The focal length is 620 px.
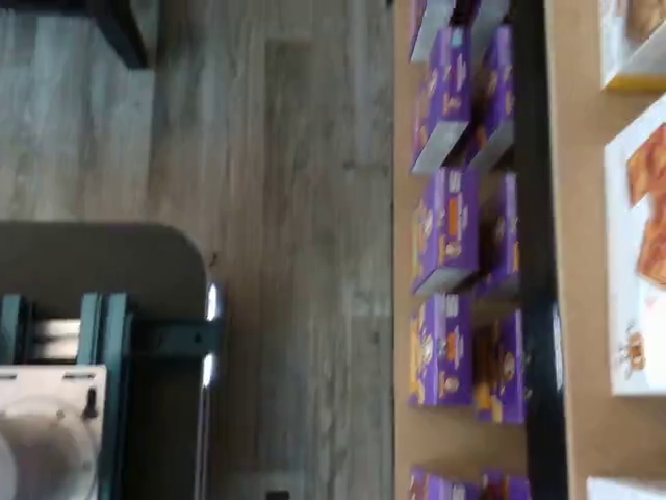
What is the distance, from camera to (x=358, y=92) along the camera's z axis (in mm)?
1157

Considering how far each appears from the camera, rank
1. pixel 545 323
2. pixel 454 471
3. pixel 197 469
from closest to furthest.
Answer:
pixel 545 323 → pixel 197 469 → pixel 454 471

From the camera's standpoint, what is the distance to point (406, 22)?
1.126 metres

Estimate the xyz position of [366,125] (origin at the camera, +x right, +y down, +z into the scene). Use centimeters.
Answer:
(4.6, -24.7, 114.3)

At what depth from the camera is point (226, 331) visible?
3.426 feet

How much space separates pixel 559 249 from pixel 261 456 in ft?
2.501

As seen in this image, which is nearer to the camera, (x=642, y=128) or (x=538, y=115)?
(x=642, y=128)

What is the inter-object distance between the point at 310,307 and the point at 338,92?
0.403m

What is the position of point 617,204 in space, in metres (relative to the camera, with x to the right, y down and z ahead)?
(0.149, -0.030, 0.340)

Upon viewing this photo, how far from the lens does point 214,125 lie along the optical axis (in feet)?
3.697

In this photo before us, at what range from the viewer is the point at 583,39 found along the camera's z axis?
0.379 metres

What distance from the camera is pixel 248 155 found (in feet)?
3.666

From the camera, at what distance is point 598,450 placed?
32.8 centimetres

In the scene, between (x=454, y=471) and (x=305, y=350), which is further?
(x=305, y=350)

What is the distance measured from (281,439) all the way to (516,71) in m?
0.743

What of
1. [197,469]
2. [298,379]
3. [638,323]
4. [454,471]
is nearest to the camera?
[638,323]

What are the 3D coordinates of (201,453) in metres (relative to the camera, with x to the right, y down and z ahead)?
(-0.159, 0.217, 0.713)

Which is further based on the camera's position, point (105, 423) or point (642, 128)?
point (105, 423)

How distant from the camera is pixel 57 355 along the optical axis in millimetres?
672

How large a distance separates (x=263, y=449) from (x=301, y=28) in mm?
757

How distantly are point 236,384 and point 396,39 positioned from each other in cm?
66.0

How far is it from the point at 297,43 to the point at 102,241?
0.624 meters

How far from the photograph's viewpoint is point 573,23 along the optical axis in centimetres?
38.1
